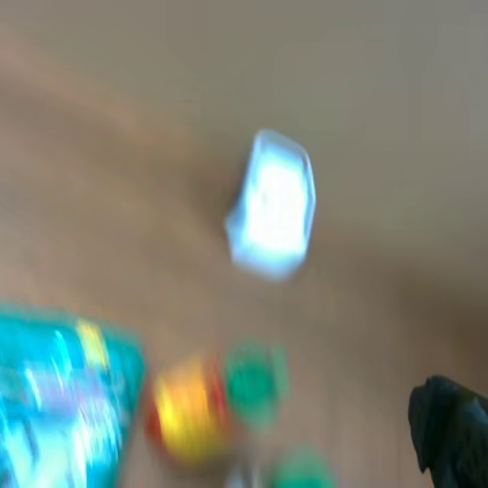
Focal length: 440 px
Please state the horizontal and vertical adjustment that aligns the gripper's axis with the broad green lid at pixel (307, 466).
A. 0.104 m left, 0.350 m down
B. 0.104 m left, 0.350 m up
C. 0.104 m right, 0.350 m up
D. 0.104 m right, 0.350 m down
D
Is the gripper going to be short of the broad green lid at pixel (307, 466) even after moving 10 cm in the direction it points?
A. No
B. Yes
B
